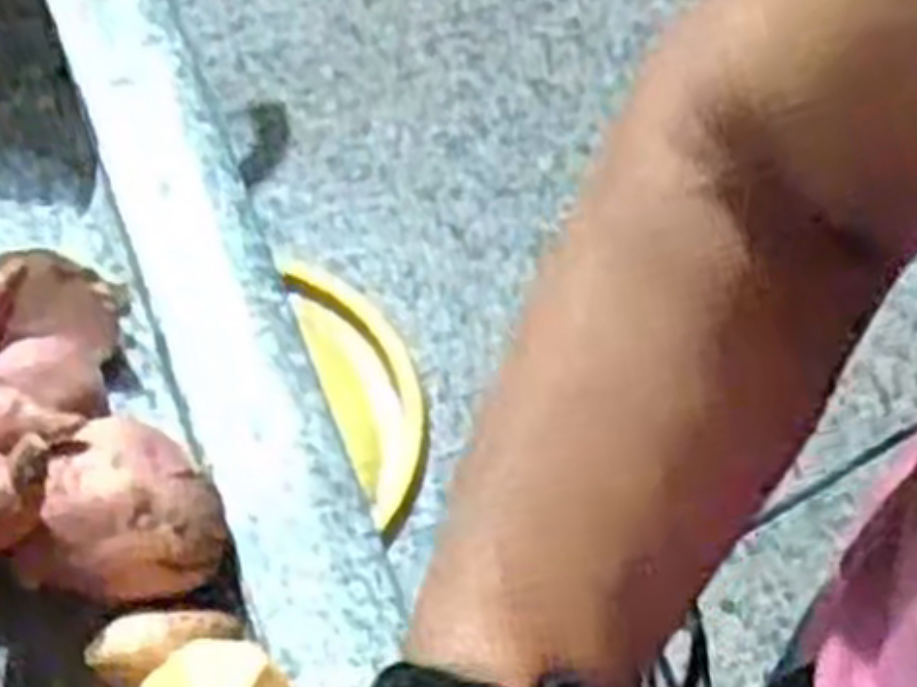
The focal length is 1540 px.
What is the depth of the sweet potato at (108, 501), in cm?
60.7
